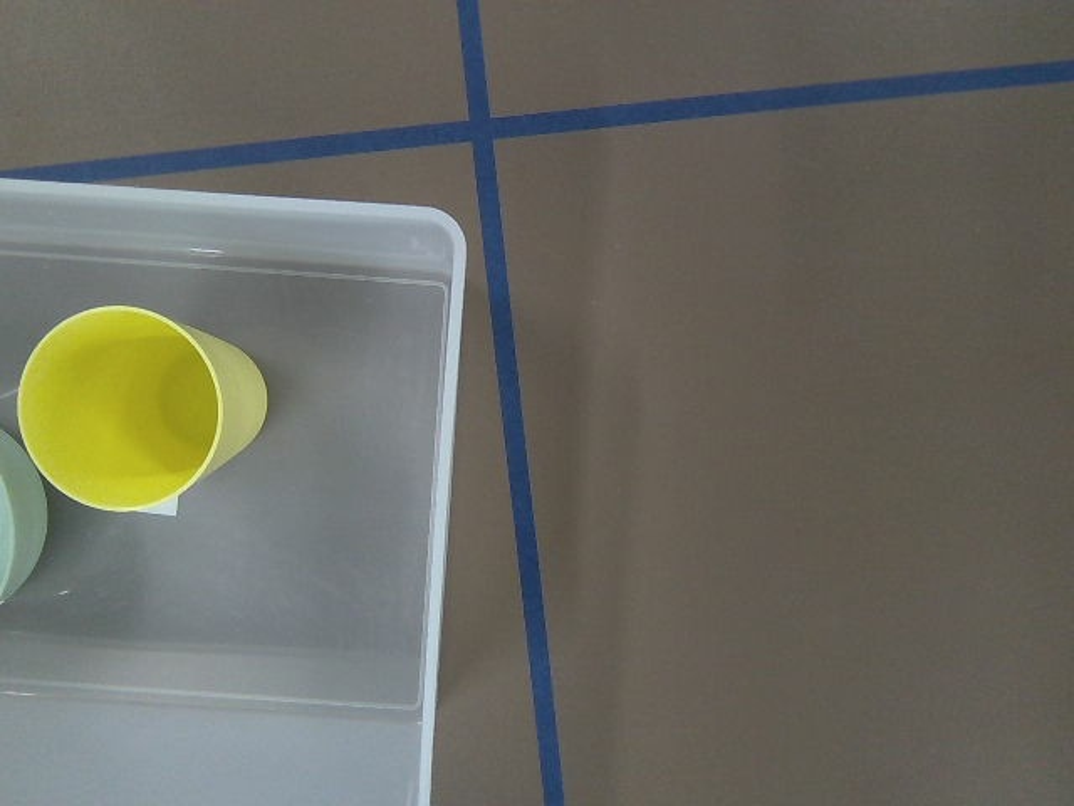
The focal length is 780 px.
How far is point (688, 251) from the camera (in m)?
0.371
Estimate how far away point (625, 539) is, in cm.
37.8
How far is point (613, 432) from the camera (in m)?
0.375
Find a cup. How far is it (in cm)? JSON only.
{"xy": [126, 410], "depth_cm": 34.5}
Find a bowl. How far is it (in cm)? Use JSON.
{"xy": [15, 521], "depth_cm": 34.1}
